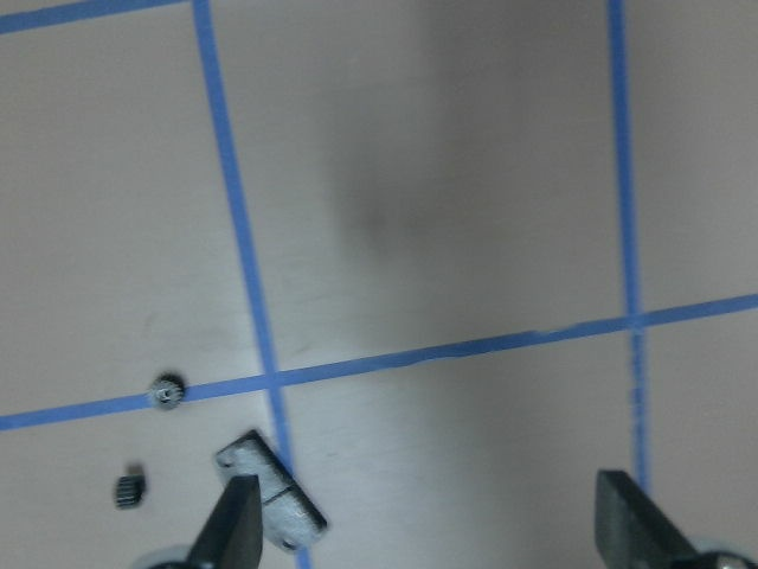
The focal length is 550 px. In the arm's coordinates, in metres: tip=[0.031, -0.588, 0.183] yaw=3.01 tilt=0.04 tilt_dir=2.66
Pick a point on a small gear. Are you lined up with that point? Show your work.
Small gear: pixel (130, 486)
Spot straight below the gripper: (392, 336)
Offset right in the image ≈ -0.174 m
Offset up in the image ≈ -0.094 m
Image right, in the arm's axes = (cos(yaw), sin(yaw)) = (cos(3.01), sin(3.01)) = (-0.991, 0.131)
Image up, in the arm's axes = (-sin(yaw), cos(yaw)) = (-0.131, -0.991)
Move = offset right × image right + offset up × image up = -0.174 × (-0.991, 0.131) + (-0.094) × (-0.131, -0.991) = (0.185, 0.070) m
Target = tip + move = (0.031, -0.588) + (0.185, 0.070) = (0.216, -0.518) m
Distance to move = √(0.185² + 0.070²) = 0.198 m
Lined up (within 0.02 m)? 0.198 ≥ 0.02, so no
